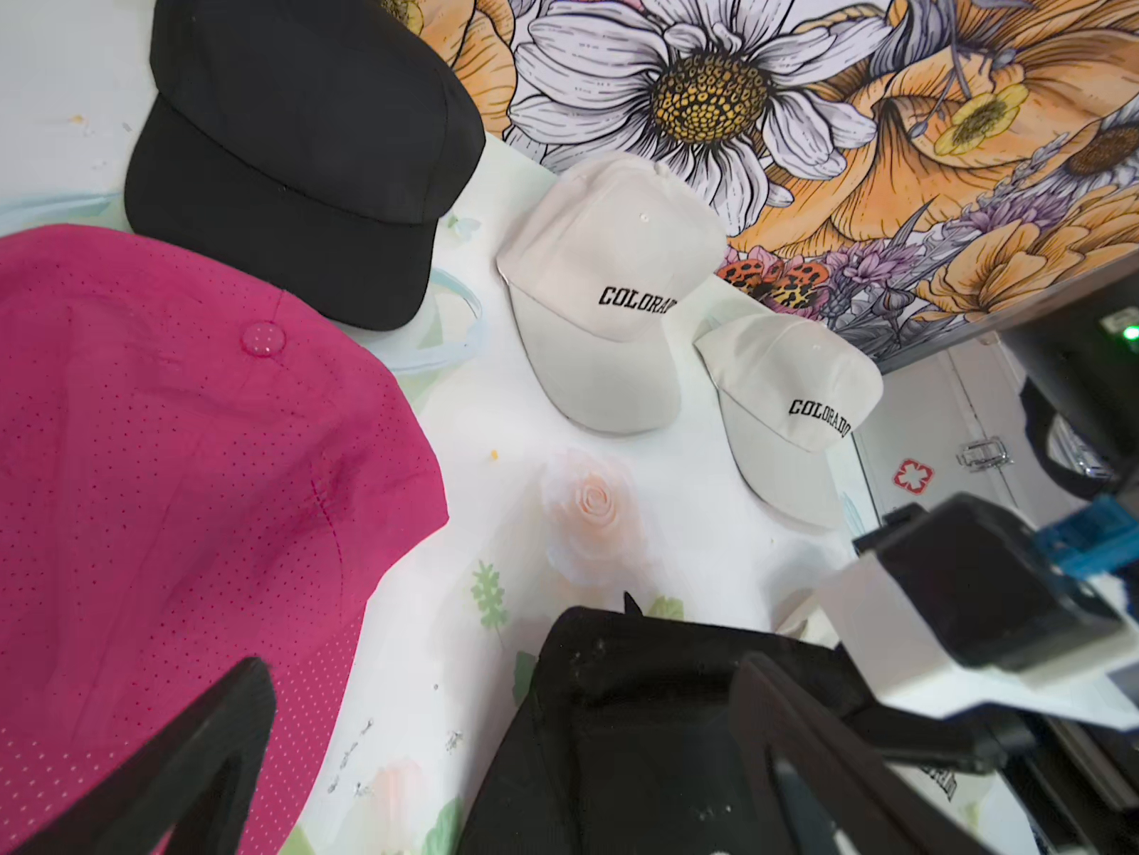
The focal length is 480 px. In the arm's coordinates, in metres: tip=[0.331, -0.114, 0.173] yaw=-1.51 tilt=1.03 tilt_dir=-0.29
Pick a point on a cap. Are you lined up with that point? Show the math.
Cap: at (620, 241)
Where the gripper would land if lowered straight down: (337, 676)
Offset right in the picture ≈ 0.152 m
Offset up in the picture ≈ 0.271 m
Picture right, in the arm's axes = (cos(yaw), sin(yaw)) = (cos(-1.51), sin(-1.51)) = (0.061, -0.998)
Picture up, in the arm's axes = (-sin(yaw), cos(yaw)) = (0.998, 0.061)
Move = offset right × picture right + offset up × picture up = 0.152 × (0.061, -0.998) + 0.271 × (0.998, 0.061) = (0.280, -0.135) m
New position = tip + move = (0.331, -0.114) + (0.280, -0.135) = (0.611, -0.249) m
Distance to move = √(0.280² + (-0.135)²) = 0.311 m
Lined up (within 0.02 m)? 0.311 ≥ 0.02, so no
